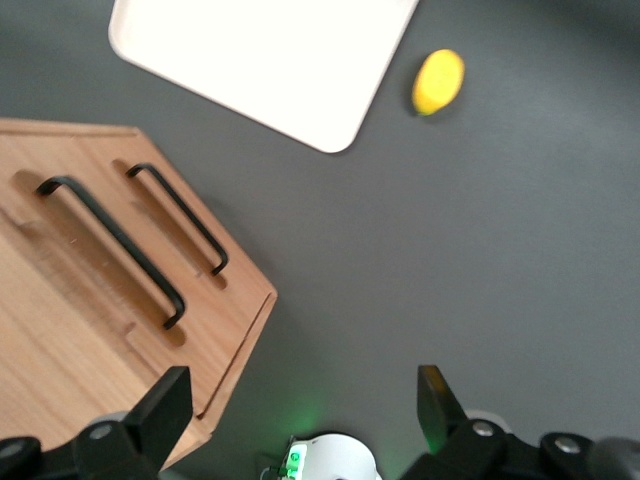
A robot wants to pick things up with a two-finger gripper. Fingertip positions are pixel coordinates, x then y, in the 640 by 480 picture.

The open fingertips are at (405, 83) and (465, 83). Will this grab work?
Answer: Yes

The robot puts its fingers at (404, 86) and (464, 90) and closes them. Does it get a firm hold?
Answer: Yes

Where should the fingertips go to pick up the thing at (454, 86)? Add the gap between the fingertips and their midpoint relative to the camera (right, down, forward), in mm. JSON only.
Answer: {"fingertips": [[408, 80], [461, 89]], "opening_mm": 74, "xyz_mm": [152, -213, 526]}

